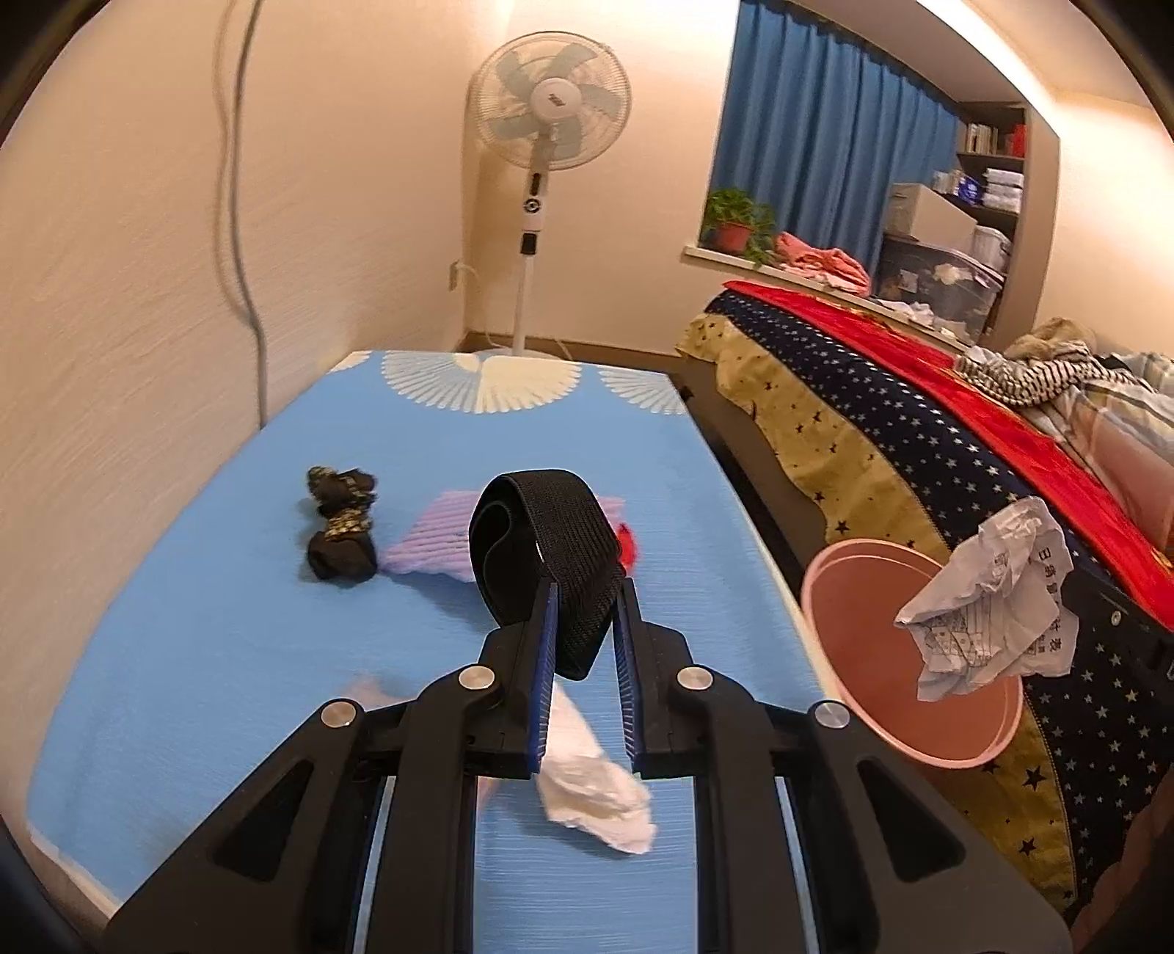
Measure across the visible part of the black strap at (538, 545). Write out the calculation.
Real span ~ 5.7 cm
Endpoints: (503, 475), (595, 658)
Span in the image = sqrt((595 - 503)**2 + (658 - 475)**2) = 205 px
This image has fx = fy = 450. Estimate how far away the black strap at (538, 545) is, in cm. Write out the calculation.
Depth = focal length * real span / span in the image = 450 * 5.7 / 205 = 12.5 cm
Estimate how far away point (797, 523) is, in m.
0.66
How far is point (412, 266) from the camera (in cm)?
79.4
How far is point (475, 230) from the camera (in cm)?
132.0
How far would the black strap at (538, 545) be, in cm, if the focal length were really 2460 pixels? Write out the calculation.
Depth = focal length * real span / span in the image = 2460 * 5.7 / 205 = 68.4 cm
